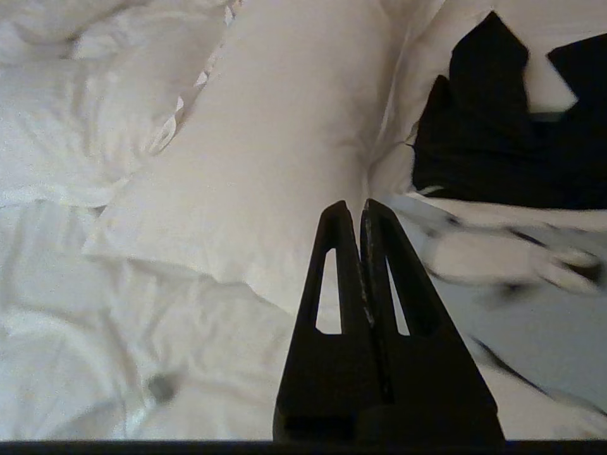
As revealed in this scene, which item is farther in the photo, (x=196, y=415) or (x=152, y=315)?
(x=152, y=315)

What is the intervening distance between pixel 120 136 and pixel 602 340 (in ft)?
2.495

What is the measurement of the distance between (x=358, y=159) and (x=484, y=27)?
1.192 ft

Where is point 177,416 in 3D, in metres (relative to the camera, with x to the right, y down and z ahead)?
(-0.154, 0.233, 0.512)

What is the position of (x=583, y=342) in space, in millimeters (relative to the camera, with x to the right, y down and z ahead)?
(163, 67, 226)

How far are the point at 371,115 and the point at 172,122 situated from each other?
0.321 metres

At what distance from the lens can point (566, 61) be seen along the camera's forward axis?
658mm

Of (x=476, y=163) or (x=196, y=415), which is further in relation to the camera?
(x=476, y=163)

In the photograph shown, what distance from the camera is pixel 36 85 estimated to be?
0.904 meters

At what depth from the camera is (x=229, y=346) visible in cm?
56.2

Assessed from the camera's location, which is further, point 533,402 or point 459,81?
point 459,81

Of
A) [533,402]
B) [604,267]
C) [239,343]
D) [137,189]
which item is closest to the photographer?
[533,402]

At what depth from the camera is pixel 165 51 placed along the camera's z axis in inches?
31.19

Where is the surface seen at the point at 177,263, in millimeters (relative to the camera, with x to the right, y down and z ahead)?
(-196, 56, 652)

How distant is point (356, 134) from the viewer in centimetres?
63.1

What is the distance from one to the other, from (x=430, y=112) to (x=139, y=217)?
548 mm

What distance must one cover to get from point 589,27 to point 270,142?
632mm

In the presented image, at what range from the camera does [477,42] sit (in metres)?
0.713

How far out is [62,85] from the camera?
87.3 cm

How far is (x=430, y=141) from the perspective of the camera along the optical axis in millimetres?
684

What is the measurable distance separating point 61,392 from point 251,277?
0.300 meters

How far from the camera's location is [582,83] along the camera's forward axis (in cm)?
61.7

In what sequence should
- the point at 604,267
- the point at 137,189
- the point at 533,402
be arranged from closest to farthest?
the point at 533,402 → the point at 604,267 → the point at 137,189
